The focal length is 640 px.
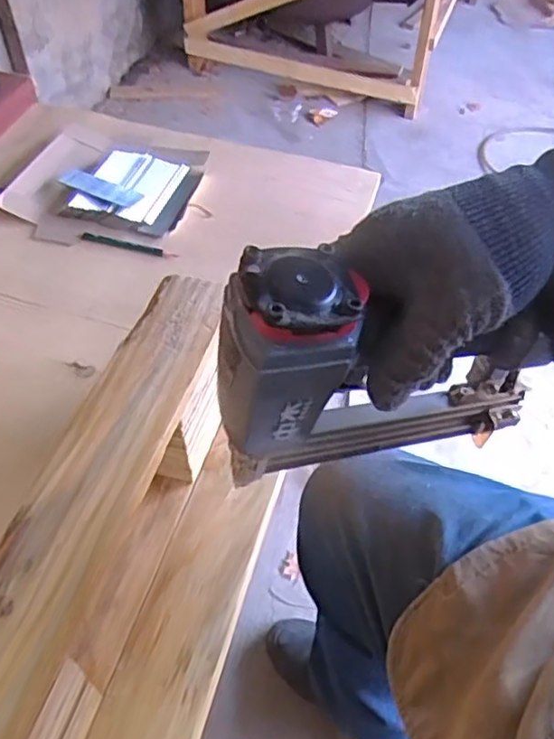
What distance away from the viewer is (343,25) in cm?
179.6

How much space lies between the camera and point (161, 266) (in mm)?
676

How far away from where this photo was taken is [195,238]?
27.37 inches

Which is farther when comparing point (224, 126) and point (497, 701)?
point (224, 126)

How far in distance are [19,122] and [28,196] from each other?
0.173m

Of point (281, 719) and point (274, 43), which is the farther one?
point (274, 43)

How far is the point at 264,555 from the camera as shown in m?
1.093

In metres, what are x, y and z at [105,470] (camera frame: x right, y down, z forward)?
(-0.102, 0.059, 0.393)

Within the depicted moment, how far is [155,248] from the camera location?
2.253ft

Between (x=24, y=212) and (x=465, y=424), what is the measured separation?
532mm

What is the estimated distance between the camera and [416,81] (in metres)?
1.684

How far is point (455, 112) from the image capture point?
1741mm

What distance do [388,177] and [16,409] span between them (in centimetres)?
131.9

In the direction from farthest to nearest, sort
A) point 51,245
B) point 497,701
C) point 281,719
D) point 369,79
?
1. point 369,79
2. point 281,719
3. point 51,245
4. point 497,701

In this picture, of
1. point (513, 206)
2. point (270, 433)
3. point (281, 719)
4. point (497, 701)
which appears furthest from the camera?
point (281, 719)

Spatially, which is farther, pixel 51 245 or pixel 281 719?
pixel 281 719

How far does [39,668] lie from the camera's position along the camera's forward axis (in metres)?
0.327

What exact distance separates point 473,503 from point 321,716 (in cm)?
55.7

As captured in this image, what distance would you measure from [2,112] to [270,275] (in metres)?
0.694

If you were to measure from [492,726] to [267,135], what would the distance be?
1.650 m

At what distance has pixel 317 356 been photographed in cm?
28.9

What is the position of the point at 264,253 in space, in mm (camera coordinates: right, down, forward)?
(-6, -54, 296)

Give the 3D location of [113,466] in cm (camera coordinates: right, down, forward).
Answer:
(-9.7, 5.7, 39.5)
